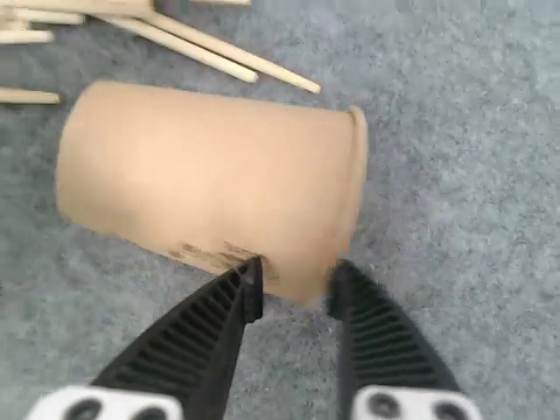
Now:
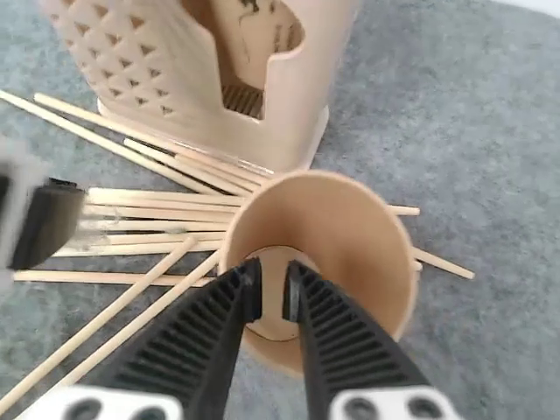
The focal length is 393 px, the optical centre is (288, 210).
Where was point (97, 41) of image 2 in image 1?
out of view
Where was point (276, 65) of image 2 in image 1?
out of view
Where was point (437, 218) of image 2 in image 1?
[282, 22]
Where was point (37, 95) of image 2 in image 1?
out of view
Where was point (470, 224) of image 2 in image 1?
[320, 32]
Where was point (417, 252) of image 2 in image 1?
[252, 60]
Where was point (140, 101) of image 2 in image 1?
out of view
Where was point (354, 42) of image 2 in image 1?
out of view
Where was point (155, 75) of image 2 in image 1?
out of view
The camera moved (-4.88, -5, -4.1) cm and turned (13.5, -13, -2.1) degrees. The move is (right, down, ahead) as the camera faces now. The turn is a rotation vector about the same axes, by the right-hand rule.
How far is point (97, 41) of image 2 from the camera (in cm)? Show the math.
In image 1: out of view, so can't triangulate
Depth ~ 18.1 cm
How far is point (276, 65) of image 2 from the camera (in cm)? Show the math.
In image 1: out of view, so can't triangulate
Depth ~ 15.7 cm
